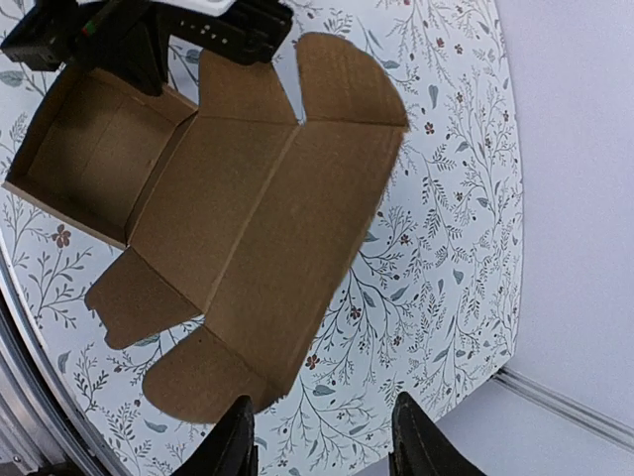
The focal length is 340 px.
<question>distance camera the surface at (267, 134)
In millimeters, please.</question>
<answer>I'd estimate 169 mm.</answer>
<question>What's the distance to the surface at (566, 249) from the camera position? In millimeters, please.</question>
<answer>Around 476 mm.</answer>
<question>How far away does the surface at (39, 311) sit from the point where this was shot? In millimeters, please.</question>
<answer>Depth: 226 mm.</answer>
